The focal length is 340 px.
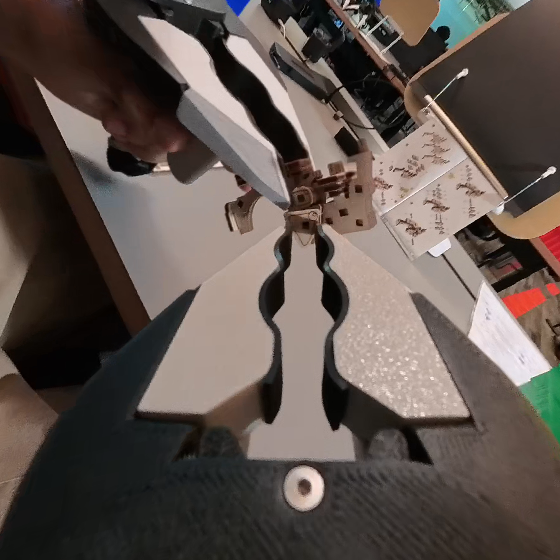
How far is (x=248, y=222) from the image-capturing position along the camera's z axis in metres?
0.190

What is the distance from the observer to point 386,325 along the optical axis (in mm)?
83

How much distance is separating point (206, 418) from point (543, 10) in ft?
2.521

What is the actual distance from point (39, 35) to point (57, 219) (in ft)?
0.518

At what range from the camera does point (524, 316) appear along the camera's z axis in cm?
353.6

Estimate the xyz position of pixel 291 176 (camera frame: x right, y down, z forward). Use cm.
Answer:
(0.6, -4.9, 15.5)

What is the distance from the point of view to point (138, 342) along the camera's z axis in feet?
0.271

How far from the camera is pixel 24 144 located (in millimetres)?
924

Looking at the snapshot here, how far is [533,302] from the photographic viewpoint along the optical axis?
2.871 m

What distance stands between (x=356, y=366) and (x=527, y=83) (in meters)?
0.650

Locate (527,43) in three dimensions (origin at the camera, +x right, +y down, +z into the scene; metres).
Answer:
(0.402, -0.383, 0.488)

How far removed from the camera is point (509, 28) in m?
0.496

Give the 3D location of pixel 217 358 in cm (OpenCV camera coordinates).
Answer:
(-1.3, 1.7, 7.7)

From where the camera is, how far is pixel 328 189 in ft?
0.478

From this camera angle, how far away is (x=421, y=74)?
53.8 cm

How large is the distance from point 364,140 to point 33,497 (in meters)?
0.765

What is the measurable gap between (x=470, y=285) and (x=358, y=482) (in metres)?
0.708

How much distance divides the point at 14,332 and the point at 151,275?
129 millimetres
